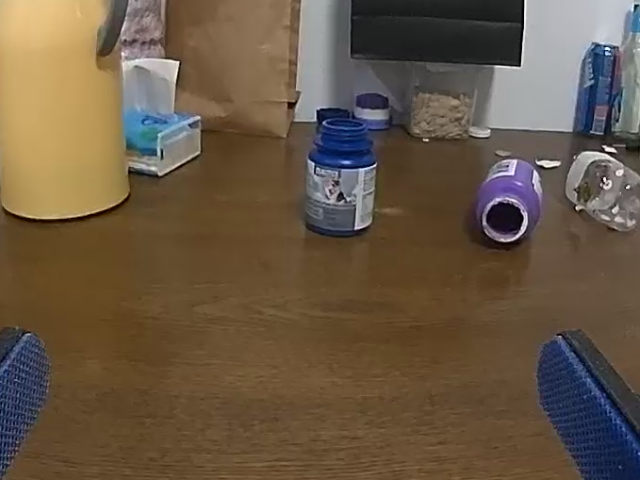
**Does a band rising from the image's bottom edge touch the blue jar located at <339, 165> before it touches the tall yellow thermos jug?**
yes

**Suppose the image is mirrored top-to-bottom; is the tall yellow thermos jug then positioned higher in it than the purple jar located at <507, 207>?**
no

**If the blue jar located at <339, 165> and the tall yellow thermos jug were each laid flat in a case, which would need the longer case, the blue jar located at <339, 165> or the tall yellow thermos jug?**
the tall yellow thermos jug

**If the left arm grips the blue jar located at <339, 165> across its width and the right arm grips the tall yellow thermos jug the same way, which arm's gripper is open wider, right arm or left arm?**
right arm

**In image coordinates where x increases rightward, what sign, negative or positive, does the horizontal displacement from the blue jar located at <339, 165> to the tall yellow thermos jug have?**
negative

